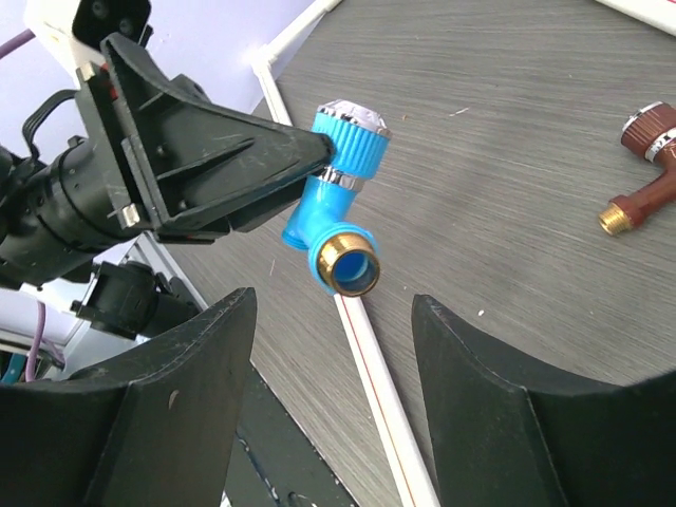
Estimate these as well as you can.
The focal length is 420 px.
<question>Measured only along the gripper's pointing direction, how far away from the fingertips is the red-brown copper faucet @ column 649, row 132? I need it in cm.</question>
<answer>Approximately 18.2cm</answer>
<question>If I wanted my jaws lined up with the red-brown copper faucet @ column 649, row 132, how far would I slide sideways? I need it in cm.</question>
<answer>Right by 23.1cm</answer>
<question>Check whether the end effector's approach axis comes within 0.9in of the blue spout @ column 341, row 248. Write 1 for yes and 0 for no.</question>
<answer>1</answer>
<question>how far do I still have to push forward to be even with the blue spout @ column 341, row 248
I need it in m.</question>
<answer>Approximately 0.018m</answer>
